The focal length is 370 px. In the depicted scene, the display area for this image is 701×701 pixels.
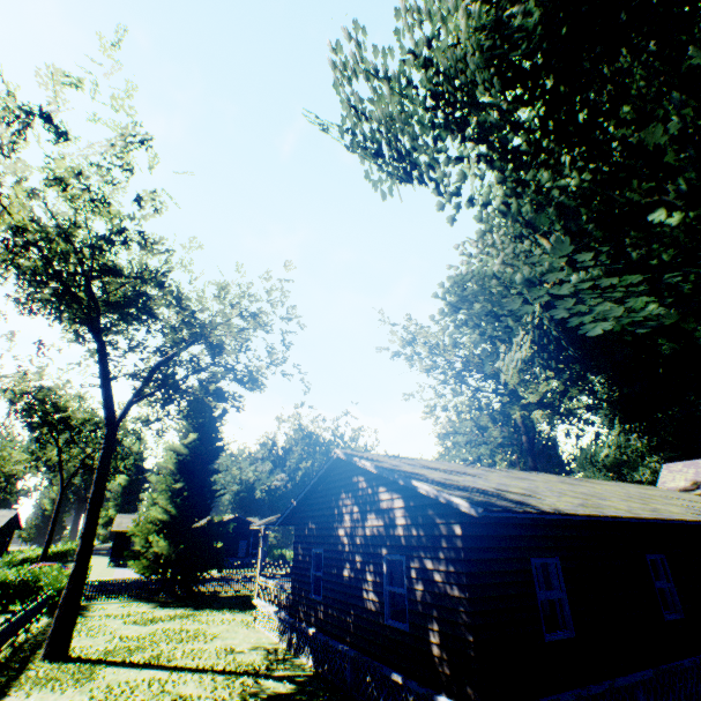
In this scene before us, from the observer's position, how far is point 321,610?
12.5 meters

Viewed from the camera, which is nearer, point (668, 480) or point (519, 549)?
point (519, 549)

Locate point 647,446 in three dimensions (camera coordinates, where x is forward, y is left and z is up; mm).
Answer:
(64948, -52483, -17044)

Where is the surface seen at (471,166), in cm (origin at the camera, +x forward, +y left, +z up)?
(1099, -359, 540)

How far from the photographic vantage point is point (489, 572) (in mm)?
7919

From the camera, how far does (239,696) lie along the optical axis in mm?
9998

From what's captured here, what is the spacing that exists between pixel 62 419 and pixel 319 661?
40296 millimetres

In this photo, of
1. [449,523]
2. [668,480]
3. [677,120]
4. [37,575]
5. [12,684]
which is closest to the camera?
[677,120]

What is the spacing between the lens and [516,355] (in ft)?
45.1

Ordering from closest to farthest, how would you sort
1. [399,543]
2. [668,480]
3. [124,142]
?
[399,543] < [124,142] < [668,480]

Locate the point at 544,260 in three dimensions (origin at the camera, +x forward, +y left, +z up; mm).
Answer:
(12951, -6786, 3126)

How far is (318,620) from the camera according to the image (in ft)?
41.1

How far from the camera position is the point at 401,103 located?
26.1ft

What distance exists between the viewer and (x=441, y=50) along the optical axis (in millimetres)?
8063

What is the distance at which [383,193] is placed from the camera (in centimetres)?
1085

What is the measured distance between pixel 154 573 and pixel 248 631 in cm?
1199

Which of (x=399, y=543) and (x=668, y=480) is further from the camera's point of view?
(x=668, y=480)

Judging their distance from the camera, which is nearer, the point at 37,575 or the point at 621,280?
the point at 621,280

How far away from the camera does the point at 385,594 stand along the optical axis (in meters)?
9.72

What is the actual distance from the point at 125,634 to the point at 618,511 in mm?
20030

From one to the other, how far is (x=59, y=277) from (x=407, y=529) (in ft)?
55.4

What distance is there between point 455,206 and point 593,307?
15.7 feet

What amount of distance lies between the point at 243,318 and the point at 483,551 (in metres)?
19.0
